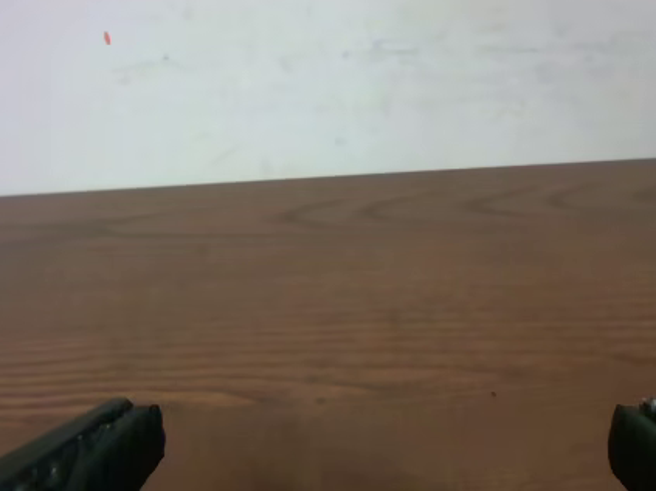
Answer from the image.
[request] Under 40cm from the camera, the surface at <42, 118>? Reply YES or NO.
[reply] NO
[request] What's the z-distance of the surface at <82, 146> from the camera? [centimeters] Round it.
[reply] Around 61cm
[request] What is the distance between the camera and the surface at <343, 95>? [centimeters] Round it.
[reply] Around 58cm
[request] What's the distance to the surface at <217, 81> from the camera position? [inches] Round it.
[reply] Around 22in
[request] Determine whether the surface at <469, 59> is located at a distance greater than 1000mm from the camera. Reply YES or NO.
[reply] NO
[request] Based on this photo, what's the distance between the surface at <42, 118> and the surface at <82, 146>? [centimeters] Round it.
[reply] Around 5cm
